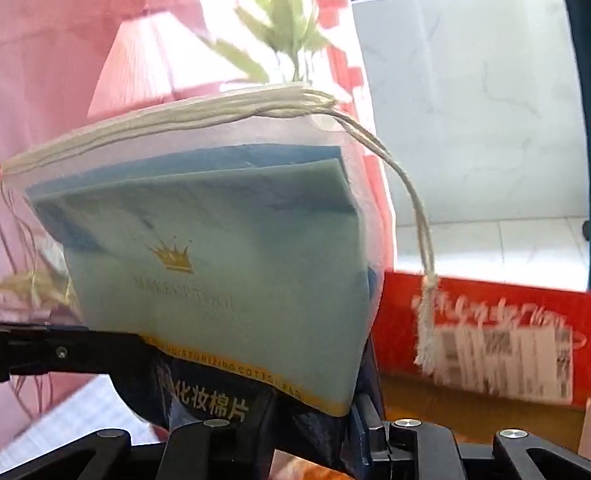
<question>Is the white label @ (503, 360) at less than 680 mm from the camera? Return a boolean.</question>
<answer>True</answer>
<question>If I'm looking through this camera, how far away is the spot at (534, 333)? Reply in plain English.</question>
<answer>Its depth is about 346 mm.</answer>
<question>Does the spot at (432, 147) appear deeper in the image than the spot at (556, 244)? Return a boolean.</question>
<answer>True</answer>
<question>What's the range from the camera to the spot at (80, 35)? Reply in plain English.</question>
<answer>538 mm from the camera.</answer>
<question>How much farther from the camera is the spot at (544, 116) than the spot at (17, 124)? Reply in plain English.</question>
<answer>1209 mm behind.</answer>
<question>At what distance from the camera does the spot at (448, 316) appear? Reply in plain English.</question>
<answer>Estimated at 388 mm.</answer>
